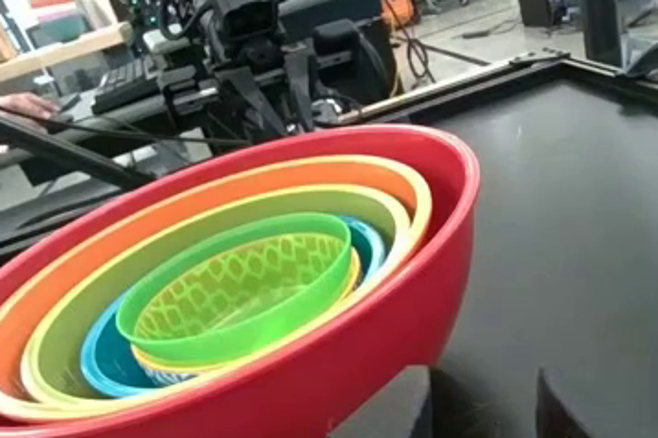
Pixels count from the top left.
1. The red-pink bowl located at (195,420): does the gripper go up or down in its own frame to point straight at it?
Down.
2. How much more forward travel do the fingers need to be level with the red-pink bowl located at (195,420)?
67 mm.
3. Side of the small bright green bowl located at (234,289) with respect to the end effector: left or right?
Left.
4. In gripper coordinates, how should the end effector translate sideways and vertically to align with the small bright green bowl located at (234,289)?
Left: 119 mm, then down: 68 mm.
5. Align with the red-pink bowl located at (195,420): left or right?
Left.
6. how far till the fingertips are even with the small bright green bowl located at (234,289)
236 mm.
